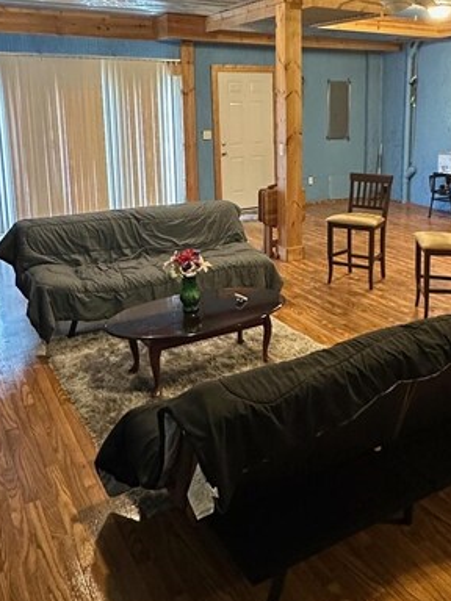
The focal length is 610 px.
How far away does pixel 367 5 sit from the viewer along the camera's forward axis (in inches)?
220

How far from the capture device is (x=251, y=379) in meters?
1.81

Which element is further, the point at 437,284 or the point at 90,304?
the point at 437,284

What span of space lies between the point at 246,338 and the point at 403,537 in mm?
2193

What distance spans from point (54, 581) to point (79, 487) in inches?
21.2

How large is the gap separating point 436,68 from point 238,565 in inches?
321

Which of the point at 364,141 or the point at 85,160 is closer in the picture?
the point at 85,160

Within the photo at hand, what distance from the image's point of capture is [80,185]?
25.4ft

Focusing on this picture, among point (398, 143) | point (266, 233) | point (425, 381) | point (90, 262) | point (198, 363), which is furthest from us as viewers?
point (398, 143)

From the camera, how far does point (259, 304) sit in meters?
3.77

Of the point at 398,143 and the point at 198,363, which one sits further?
the point at 398,143

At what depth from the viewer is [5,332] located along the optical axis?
15.6 feet

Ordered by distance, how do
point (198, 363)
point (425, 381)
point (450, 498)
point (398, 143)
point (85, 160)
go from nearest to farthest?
point (425, 381) → point (450, 498) → point (198, 363) → point (85, 160) → point (398, 143)

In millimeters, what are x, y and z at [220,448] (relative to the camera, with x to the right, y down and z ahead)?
(-3, 381, 1703)

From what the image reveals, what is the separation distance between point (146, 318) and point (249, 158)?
17.8ft

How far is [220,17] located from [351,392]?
641cm

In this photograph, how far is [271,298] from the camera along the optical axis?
387 cm

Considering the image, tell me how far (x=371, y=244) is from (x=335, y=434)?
358 centimetres

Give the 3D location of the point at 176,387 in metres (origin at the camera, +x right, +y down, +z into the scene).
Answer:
(-0.26, 0.47, 3.66)

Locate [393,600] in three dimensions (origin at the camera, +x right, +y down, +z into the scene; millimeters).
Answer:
(572, 978, 2116)

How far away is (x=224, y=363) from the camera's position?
3978 millimetres

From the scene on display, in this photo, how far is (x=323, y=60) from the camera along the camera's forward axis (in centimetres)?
869

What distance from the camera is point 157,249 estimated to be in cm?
509
